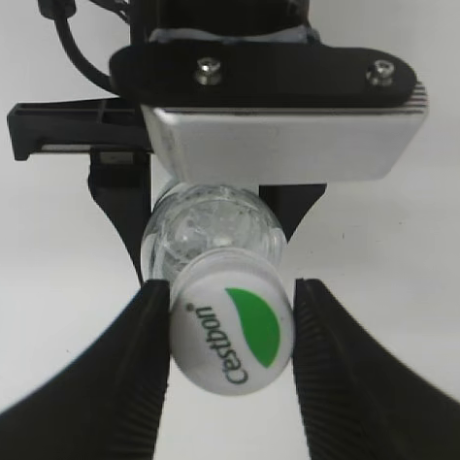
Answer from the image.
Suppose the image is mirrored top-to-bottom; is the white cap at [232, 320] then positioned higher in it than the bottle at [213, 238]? yes
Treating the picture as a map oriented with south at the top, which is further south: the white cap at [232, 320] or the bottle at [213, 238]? the bottle
